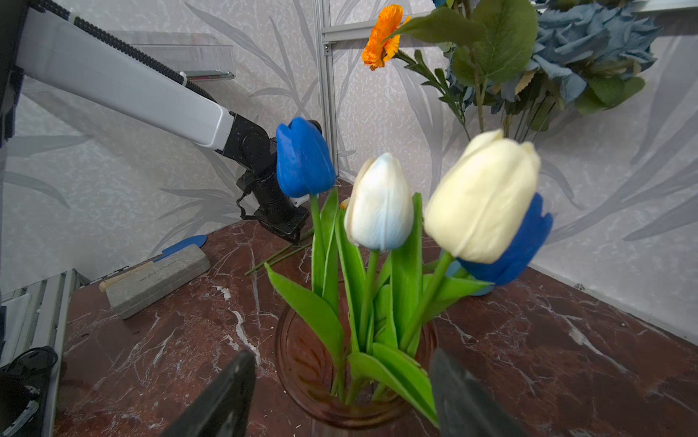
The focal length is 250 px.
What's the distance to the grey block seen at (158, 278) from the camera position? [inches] About 18.2 inches.
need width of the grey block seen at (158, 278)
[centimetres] About 6.6 centimetres, judging by the image.
